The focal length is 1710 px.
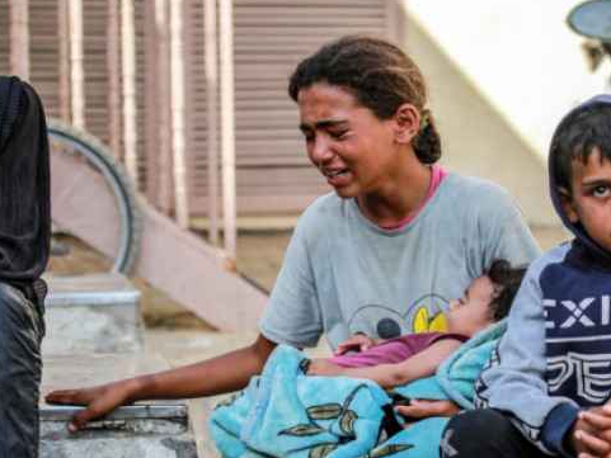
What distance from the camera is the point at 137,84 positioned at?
980 cm

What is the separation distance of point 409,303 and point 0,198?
2.83 ft

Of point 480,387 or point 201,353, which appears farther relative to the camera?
point 201,353

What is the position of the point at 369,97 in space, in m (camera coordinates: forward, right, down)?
(3.51, 0.13, -0.27)

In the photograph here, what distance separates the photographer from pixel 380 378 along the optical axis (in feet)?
10.9

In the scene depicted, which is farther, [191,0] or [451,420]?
[191,0]

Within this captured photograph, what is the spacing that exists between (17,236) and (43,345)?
2.27 meters

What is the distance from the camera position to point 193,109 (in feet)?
33.5

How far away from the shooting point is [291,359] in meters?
3.42

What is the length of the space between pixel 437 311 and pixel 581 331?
611 mm

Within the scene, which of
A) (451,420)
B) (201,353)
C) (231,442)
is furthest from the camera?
(201,353)

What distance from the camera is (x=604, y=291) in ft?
9.64

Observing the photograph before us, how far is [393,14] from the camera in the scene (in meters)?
10.6

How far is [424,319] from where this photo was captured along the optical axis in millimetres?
3510

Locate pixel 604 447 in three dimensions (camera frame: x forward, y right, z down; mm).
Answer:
(2729, 475, 348)

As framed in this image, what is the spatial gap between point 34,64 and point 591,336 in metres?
7.14

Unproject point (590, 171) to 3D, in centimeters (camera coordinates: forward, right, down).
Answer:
(294, 49, -10)

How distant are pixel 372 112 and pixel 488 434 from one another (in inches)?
33.9

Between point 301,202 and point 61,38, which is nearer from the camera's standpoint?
point 61,38

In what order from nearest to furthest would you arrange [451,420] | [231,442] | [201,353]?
[451,420] < [231,442] < [201,353]

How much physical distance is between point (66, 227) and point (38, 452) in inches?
163

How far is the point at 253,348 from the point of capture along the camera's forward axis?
3.74 m

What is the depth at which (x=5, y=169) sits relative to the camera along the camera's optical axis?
3480 millimetres
